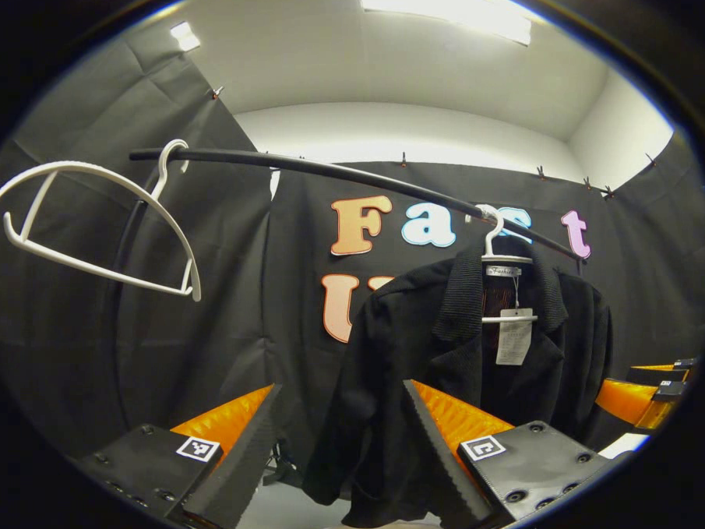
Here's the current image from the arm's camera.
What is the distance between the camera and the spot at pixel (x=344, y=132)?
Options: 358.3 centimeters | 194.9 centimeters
194.9 centimeters

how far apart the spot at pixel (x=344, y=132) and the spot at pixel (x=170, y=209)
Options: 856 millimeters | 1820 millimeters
1820 millimeters

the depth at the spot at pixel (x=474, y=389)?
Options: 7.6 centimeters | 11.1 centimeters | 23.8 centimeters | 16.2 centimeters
23.8 centimeters

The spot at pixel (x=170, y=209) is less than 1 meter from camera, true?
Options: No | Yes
Yes

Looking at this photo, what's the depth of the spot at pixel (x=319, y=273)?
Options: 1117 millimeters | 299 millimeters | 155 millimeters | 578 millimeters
1117 millimeters

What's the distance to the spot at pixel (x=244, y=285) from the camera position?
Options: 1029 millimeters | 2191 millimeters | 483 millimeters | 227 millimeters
1029 millimeters

